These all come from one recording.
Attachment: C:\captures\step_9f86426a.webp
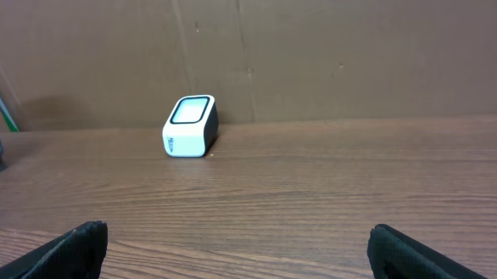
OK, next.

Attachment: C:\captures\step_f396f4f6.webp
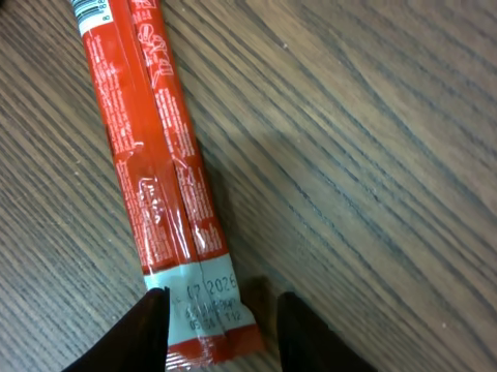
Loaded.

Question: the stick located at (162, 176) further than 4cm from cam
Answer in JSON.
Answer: {"estimate": true}

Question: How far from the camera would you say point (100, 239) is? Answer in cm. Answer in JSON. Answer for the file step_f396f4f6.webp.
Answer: {"estimate_cm": 11.5}

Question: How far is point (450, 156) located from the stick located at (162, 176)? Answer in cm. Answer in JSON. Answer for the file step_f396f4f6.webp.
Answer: {"estimate_cm": 9.6}

